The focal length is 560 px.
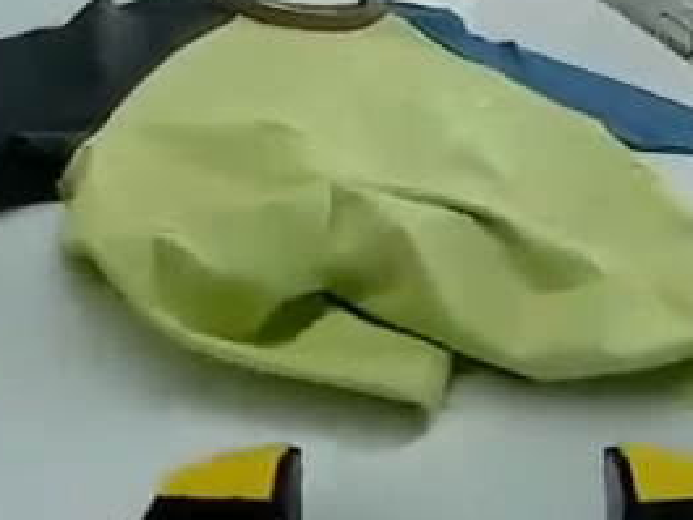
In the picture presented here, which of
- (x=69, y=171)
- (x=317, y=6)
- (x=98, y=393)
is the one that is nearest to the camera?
(x=98, y=393)

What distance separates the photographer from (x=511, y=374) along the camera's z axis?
0.614 feet

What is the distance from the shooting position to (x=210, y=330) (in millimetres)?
162

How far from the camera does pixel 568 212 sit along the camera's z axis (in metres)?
0.261

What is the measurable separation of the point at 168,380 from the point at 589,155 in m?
0.271

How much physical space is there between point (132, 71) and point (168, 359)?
0.161 metres

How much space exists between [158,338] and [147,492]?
49 mm

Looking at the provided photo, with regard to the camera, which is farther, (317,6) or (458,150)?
(317,6)

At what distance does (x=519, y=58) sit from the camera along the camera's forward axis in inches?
16.21

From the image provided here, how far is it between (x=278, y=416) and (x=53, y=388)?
0.225 feet

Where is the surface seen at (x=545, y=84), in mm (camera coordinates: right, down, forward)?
(150, -134, 387)

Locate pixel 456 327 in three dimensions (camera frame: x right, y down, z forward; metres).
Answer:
(0.035, 0.022, 0.174)

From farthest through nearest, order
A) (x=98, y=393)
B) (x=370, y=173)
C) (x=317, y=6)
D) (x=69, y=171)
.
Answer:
(x=317, y=6) → (x=370, y=173) → (x=69, y=171) → (x=98, y=393)

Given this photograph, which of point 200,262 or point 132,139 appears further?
point 132,139

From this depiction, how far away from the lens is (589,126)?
1.105 ft

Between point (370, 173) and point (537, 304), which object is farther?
point (370, 173)

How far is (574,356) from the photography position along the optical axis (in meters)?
0.174

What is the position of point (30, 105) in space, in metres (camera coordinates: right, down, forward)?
(-0.146, -0.065, 0.213)

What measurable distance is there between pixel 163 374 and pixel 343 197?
80mm

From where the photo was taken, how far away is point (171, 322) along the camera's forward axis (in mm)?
154

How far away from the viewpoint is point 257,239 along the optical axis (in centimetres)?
16.8

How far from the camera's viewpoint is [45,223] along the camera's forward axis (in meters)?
0.182

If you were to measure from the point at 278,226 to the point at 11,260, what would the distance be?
0.098m
